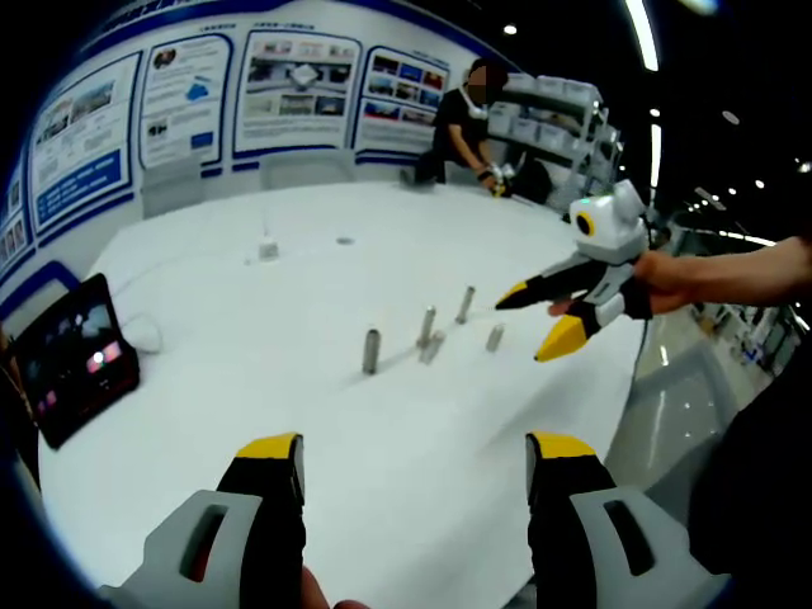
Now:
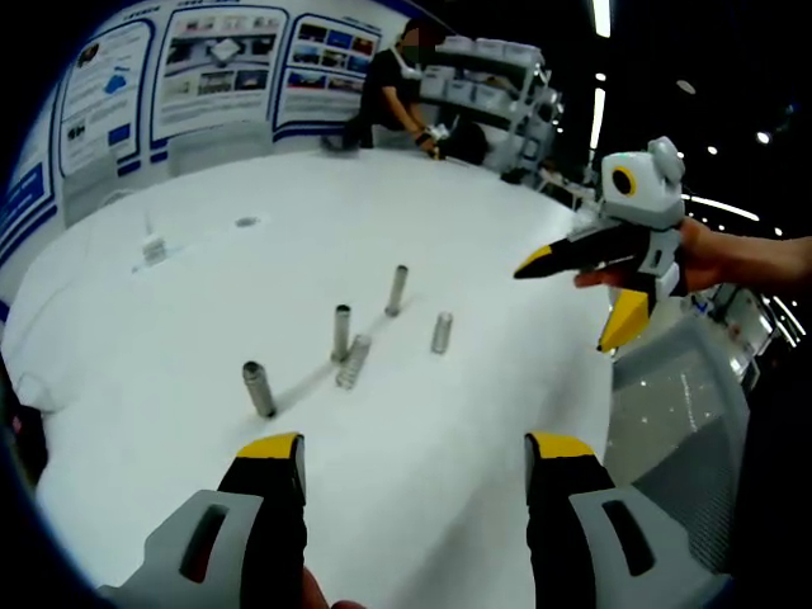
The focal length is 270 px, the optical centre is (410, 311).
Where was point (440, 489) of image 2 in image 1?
[481, 437]
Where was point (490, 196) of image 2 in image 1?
[549, 233]
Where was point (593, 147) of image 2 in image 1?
[653, 186]
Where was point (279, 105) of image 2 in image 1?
[357, 133]
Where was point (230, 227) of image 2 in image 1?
[331, 242]
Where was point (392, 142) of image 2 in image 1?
[462, 178]
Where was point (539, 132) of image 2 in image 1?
[601, 171]
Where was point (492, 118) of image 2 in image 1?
[556, 157]
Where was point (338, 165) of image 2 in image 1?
[416, 198]
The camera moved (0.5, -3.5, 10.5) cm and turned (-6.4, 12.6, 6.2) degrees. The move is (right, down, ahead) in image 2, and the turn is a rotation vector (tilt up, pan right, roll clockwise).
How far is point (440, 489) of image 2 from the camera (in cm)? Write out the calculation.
In image 1: (481, 437)
Lens distortion: too large to triangulate
Depth: about 16.1 cm
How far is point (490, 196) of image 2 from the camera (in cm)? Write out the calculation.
In image 1: (549, 233)
Lens distortion: too large to triangulate
Depth: about 88.7 cm
